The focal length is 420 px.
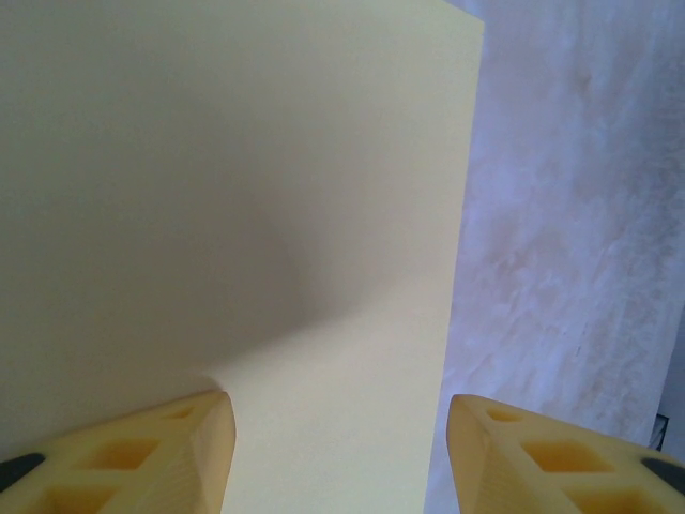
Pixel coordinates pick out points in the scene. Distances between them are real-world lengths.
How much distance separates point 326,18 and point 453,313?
0.102 m

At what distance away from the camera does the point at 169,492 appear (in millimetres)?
63

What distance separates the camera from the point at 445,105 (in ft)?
0.400

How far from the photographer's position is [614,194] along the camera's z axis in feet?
0.771

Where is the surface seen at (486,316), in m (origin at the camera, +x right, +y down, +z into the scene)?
(0.059, 0.022, 0.165)

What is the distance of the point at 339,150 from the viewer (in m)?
0.100

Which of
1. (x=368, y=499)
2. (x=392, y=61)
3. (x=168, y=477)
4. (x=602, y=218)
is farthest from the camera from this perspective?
(x=602, y=218)

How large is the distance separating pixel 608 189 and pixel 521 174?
102 mm

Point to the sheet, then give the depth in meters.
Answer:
(267, 214), 0.091 meters

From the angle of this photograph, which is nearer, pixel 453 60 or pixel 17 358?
pixel 17 358

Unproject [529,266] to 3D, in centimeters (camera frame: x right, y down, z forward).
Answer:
(8.4, 0.2, 18.2)

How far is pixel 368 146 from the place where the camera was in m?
0.106

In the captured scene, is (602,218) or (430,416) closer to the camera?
(430,416)

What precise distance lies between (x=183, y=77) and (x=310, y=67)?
0.029 meters

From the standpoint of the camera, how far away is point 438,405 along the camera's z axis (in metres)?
0.155

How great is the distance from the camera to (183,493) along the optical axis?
68 mm

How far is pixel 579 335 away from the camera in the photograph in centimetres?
24.7

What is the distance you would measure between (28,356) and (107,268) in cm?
1.8
